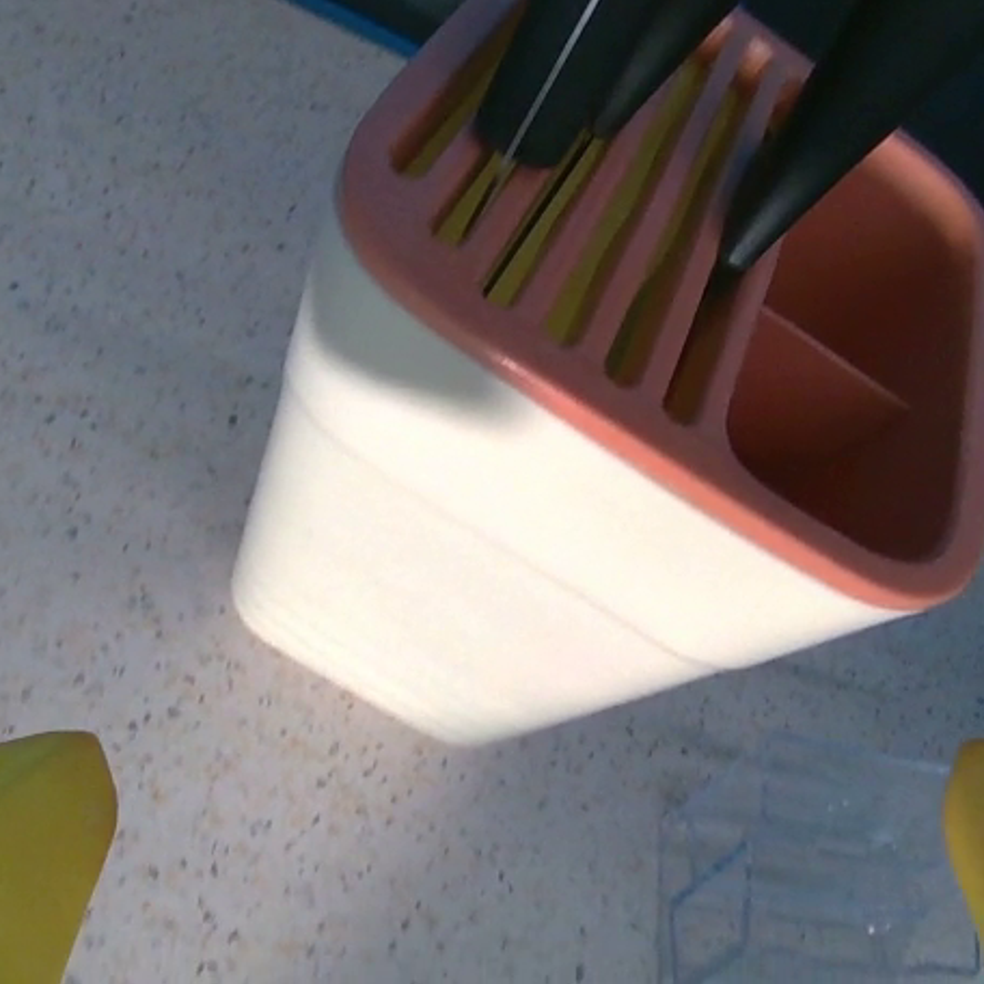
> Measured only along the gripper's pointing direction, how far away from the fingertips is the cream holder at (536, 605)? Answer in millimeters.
Looking down the gripper's axis, the fingertips are behind the cream holder at (536, 605) by 84 mm.
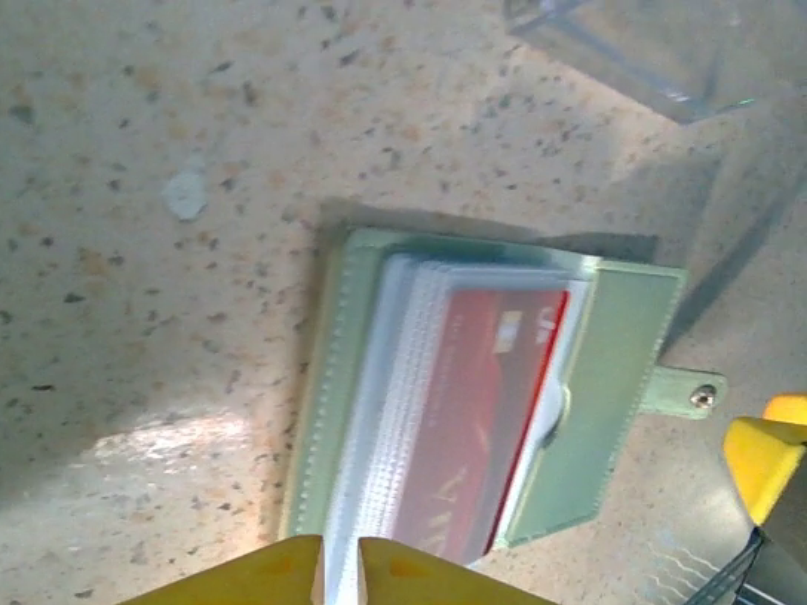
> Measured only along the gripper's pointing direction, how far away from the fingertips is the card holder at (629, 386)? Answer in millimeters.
Looking down the gripper's axis, the fingertips are behind the card holder at (629, 386) by 121 mm.
